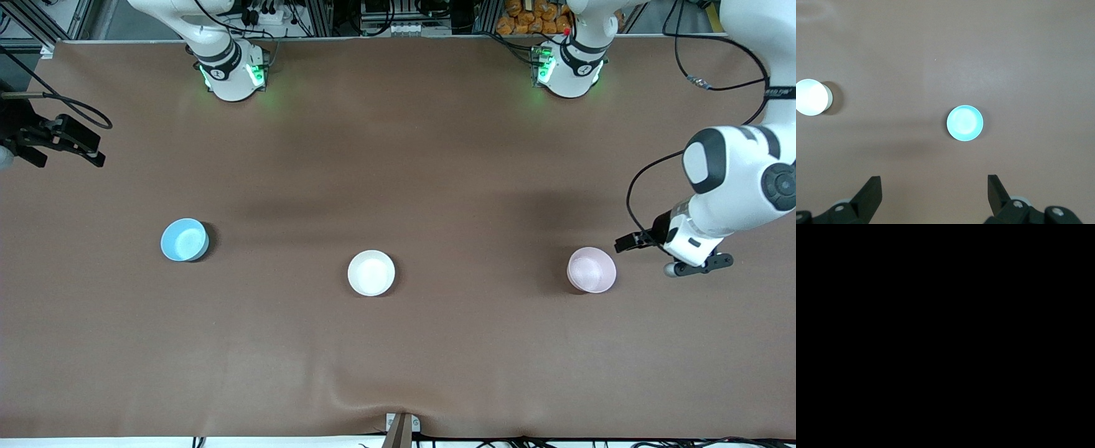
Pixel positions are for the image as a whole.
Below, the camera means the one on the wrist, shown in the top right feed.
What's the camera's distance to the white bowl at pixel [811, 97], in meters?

0.610 meters from the camera.

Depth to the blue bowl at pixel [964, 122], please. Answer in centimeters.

Maybe 63.5 centimeters.

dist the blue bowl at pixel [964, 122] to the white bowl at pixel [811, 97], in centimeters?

It comes to 53.2 centimeters.

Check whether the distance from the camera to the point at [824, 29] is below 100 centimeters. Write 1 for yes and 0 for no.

1

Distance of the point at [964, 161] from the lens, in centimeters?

Looks like 65.4 centimeters.

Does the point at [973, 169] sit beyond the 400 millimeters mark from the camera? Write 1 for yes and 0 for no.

1

